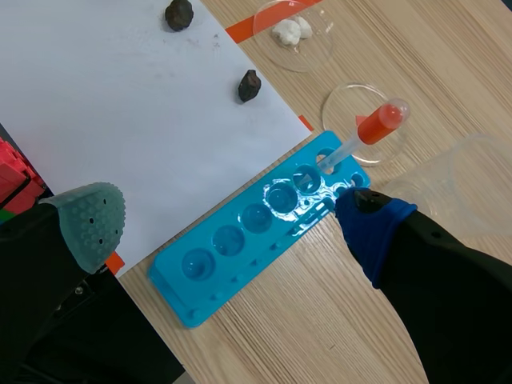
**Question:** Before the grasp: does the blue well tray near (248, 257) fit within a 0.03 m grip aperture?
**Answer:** No

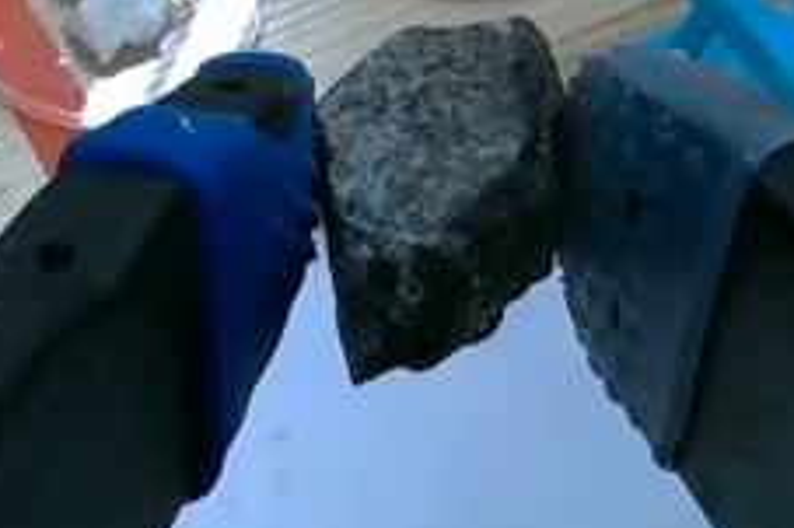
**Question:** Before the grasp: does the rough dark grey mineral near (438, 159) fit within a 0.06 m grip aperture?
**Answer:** Yes

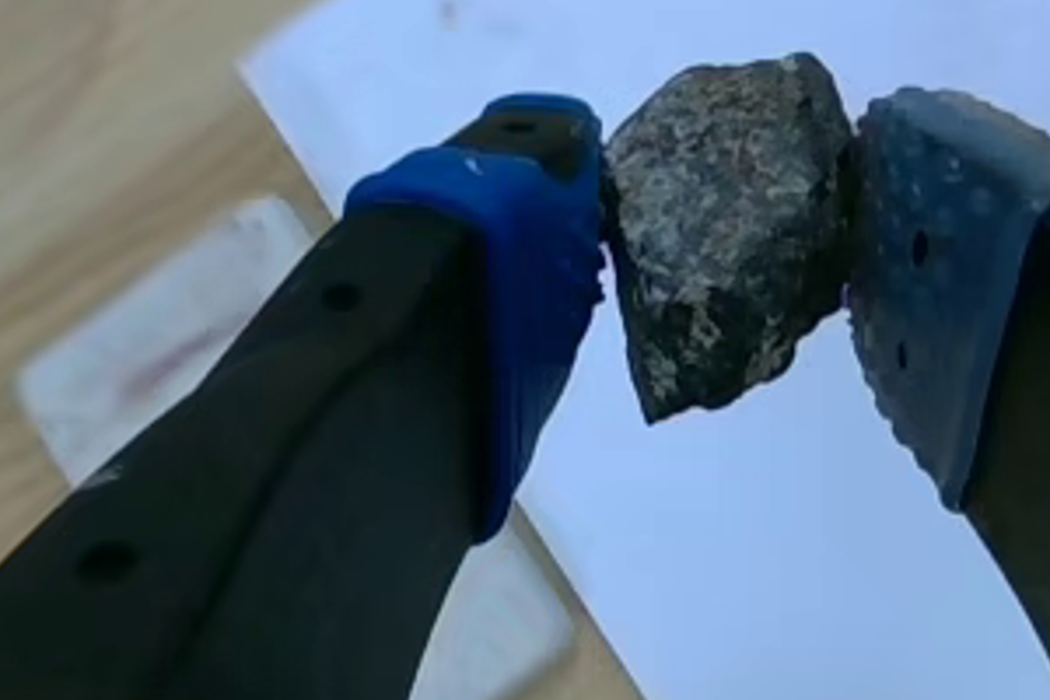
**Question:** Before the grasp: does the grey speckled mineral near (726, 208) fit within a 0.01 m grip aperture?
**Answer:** No

